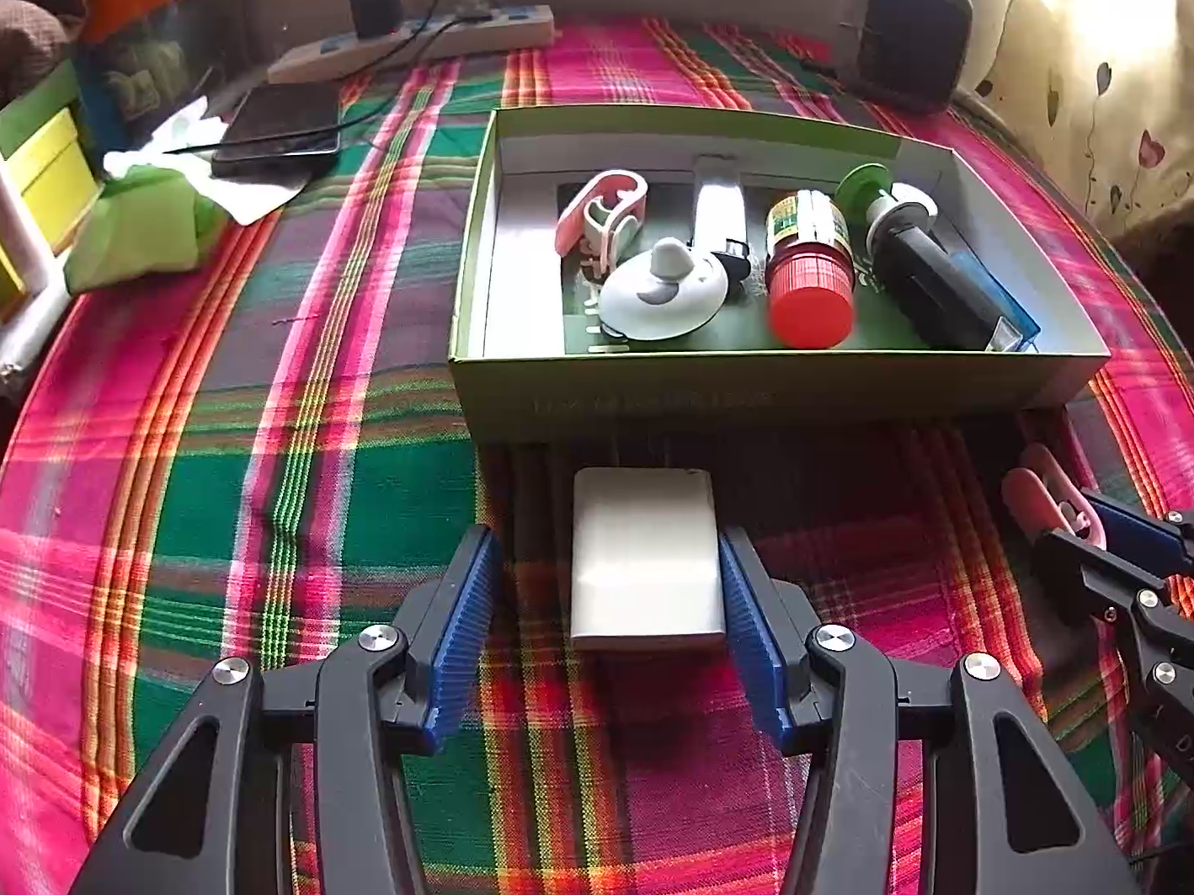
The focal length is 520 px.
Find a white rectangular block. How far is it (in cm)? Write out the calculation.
Position in the image: (646, 560)
Opposite edges: (572, 559), (719, 559)
Span in pixels = 719 - 572 = 147 px
Actual span ~ 3.2 cm
Depth = focal length * actual span / span in pixels = 520 * 3.2 / 147 = 11.3 cm
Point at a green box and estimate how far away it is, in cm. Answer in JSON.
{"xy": [771, 386], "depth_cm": 12.7}
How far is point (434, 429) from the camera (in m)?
0.15
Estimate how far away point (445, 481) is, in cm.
13.7
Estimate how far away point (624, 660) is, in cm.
11.2
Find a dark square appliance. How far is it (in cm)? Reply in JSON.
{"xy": [910, 29], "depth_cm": 27.9}
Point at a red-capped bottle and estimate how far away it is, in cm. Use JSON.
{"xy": [810, 261], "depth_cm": 14.8}
